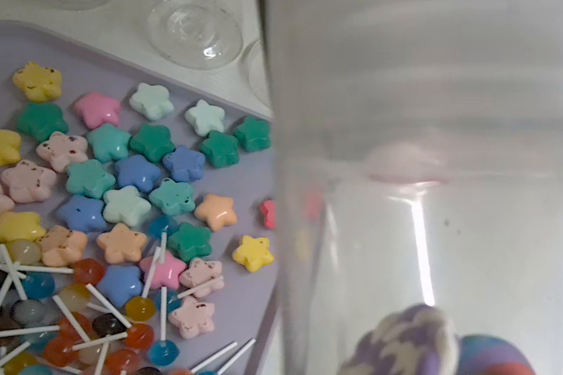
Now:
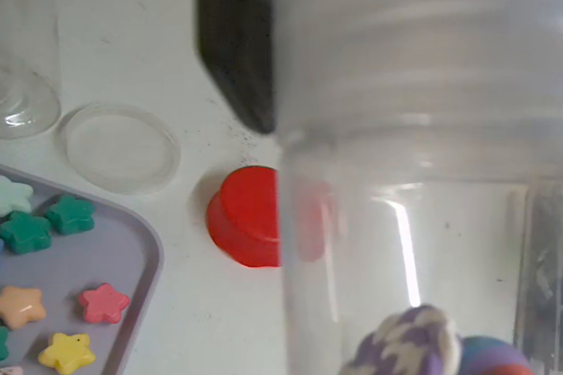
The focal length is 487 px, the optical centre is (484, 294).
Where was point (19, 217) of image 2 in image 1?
[216, 135]
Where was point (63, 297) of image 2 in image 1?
[249, 206]
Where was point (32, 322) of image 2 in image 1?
[228, 225]
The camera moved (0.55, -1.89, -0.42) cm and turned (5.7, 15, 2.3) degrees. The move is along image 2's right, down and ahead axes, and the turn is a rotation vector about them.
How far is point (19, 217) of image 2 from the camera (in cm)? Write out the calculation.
Match in image 1: (216, 135)
Lens distortion: small, but non-square pixels can throw off triangulation
Depth by eye ≈ 27.8 cm
